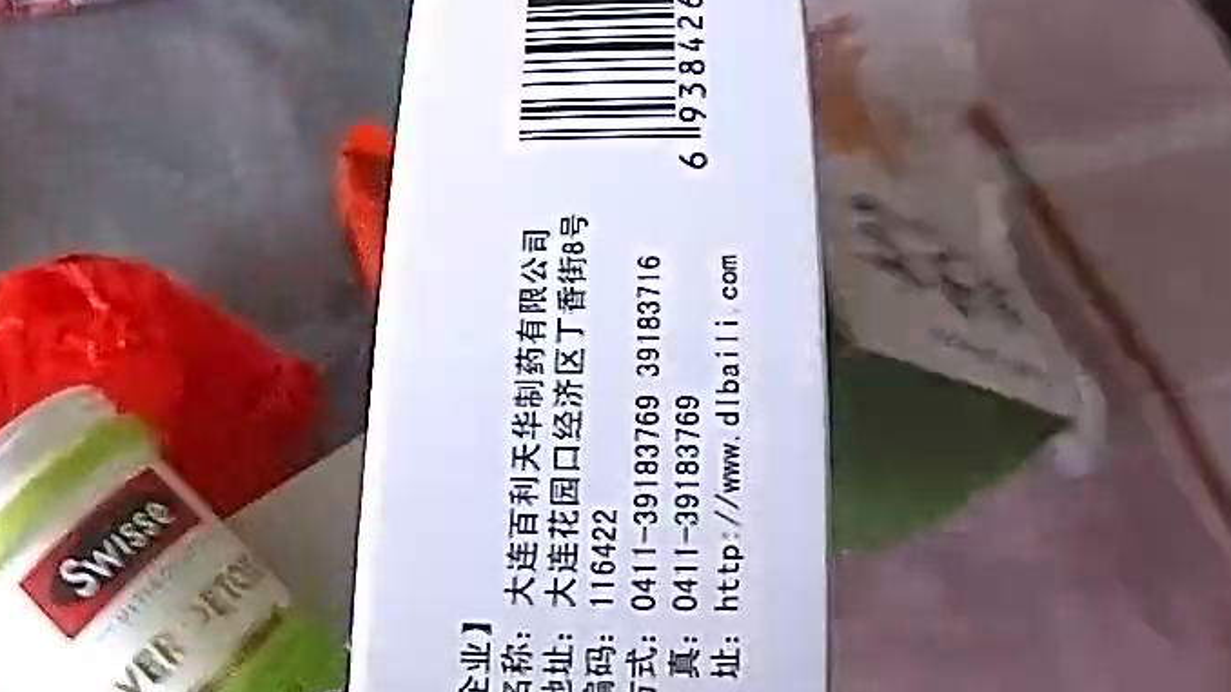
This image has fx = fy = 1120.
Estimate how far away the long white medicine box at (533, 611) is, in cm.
7.3
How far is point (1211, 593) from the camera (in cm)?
25.5
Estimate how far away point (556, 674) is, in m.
0.070
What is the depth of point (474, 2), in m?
0.087
